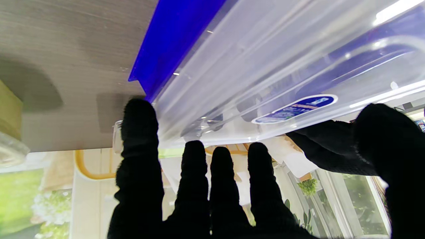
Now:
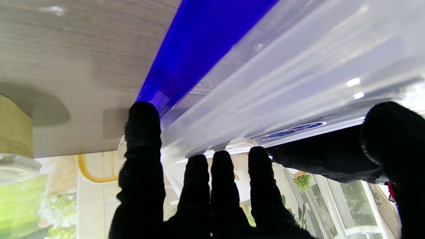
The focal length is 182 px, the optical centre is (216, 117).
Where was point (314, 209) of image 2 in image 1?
[321, 215]
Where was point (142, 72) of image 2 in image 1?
[134, 46]
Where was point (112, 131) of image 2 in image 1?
[108, 122]
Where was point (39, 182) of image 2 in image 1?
[34, 177]
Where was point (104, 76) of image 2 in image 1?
[93, 49]
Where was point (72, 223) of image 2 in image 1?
[66, 221]
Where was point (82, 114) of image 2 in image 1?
[75, 98]
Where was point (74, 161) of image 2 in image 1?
[71, 156]
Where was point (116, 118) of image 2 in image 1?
[111, 105]
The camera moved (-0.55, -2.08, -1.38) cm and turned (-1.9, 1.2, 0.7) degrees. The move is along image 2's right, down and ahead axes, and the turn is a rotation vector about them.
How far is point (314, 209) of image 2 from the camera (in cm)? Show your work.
Same point in image 1: (321, 215)
Lens distortion: small
With the camera's turn undone = (321, 215) rotated by (1.9, -1.2, -0.7) degrees = (315, 205)
Disparity in y = 205 − 209 = -4 px, too small to triangulate
Depth ≈ 76.9 cm
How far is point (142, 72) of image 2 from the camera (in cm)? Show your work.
Same point in image 1: (134, 46)
Lens distortion: small
With the camera's turn undone = (134, 46) rotated by (1.9, -1.2, -0.7) degrees = (127, 39)
Disparity in y = 39 − 72 = -33 px
Pixels from centre = 39 − 117 = -78 px
Depth = (focal length × move down − pixels from centre × move ahead) ÷ disparity = (182 × (-2.08) − (-78) × (-1.38)) ÷ (-33) = (-378.56 − 107.64) ÷ (-33) = -486.2 ÷ (-33) = 14.7 cm
